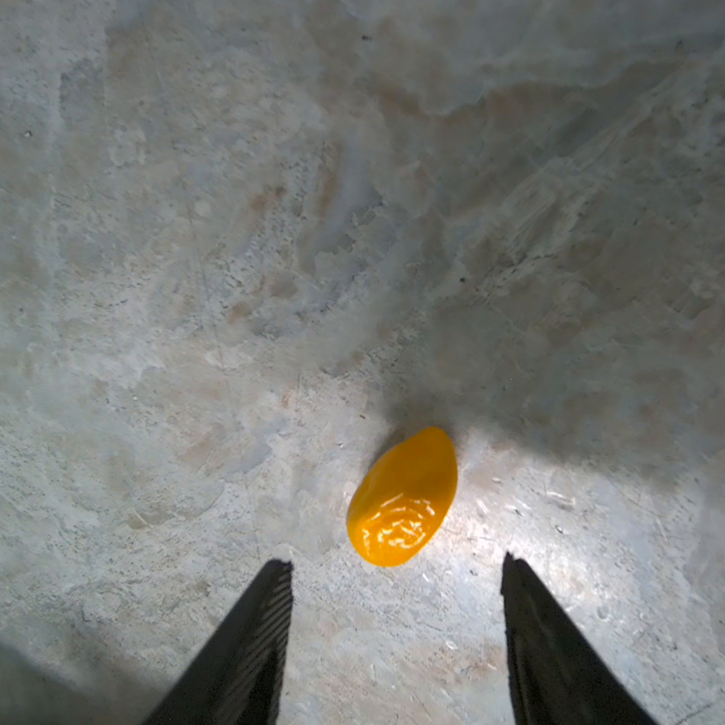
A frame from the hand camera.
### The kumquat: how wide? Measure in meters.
0.023

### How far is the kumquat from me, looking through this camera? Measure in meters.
0.112

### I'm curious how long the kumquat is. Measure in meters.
0.038

